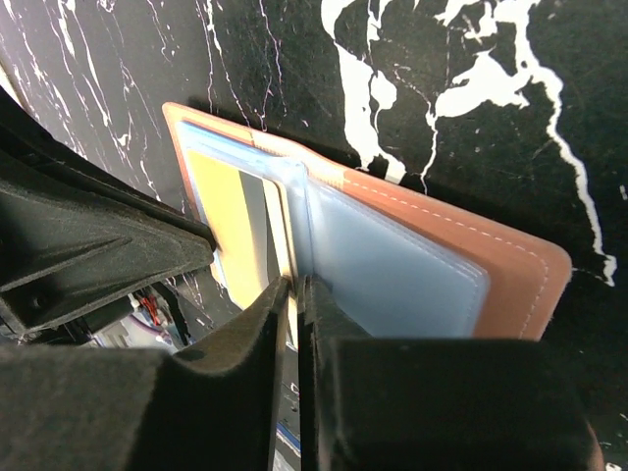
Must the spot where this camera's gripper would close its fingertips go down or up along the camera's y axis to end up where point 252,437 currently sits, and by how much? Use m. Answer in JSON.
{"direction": "down", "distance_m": 0.018}

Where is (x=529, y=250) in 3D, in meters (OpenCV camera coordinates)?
(0.045, 0.002, 0.081)

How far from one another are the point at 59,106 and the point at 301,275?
290mm

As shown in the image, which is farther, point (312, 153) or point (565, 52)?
point (312, 153)

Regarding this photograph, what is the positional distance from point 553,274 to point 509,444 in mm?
61

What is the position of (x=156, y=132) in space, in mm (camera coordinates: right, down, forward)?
(-82, -55, 199)

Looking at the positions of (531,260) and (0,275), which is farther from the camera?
(0,275)

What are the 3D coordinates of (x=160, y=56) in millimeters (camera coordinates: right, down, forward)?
(-65, -76, 160)

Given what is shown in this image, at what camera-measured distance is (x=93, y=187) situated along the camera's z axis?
0.16m

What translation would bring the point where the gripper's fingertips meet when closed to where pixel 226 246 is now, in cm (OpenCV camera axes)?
(-3.2, -1.3, 2.4)

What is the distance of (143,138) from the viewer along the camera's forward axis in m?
0.21

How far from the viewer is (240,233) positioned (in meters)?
0.16

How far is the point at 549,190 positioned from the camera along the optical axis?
7.7cm

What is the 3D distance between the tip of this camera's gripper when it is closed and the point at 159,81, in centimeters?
10.8

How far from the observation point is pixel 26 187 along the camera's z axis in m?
0.13

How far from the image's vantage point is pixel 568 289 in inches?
3.29

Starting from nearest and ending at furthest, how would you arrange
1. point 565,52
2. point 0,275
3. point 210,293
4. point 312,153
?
point 565,52
point 312,153
point 0,275
point 210,293

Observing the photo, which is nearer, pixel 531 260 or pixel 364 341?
pixel 364 341

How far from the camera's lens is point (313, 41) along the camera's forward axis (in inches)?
3.98

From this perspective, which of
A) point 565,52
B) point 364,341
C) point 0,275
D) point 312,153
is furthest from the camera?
point 0,275

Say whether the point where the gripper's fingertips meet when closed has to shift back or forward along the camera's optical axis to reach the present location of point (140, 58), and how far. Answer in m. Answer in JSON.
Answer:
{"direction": "forward", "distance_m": 0.023}

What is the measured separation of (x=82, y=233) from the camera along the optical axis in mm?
151

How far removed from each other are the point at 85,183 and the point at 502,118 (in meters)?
0.15

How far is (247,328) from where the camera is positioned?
3.55 inches

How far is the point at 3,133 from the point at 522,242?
177mm

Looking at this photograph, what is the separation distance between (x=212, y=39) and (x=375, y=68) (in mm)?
68

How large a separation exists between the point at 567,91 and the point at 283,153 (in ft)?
0.26
